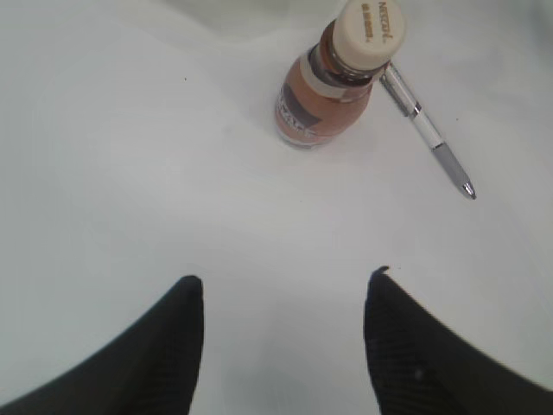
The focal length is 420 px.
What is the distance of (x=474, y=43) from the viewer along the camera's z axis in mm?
382

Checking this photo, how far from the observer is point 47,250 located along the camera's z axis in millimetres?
329

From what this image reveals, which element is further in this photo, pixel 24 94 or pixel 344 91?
pixel 24 94

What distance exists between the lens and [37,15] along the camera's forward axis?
0.339m

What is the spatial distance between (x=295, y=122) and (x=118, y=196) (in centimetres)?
15.3

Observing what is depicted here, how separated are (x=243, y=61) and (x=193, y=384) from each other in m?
0.294

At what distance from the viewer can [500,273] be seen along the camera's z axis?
0.371 meters

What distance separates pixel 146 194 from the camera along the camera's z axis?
13.38 inches

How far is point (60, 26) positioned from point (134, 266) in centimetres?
19.9

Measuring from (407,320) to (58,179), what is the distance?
314mm

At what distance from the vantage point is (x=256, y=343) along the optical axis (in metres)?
0.342

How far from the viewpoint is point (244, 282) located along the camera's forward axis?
344mm

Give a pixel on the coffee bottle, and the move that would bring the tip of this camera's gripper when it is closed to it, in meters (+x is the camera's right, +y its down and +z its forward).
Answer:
(333, 82), offset (0.028, -0.092, 0.111)

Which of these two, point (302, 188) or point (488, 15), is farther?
point (488, 15)

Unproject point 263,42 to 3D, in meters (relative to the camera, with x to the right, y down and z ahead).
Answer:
(-0.011, -0.127, 0.360)

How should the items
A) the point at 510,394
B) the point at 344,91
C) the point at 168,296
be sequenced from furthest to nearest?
the point at 344,91
the point at 168,296
the point at 510,394

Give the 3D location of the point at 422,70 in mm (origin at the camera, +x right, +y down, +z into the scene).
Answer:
(127, -108, 374)

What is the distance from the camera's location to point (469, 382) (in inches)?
2.76
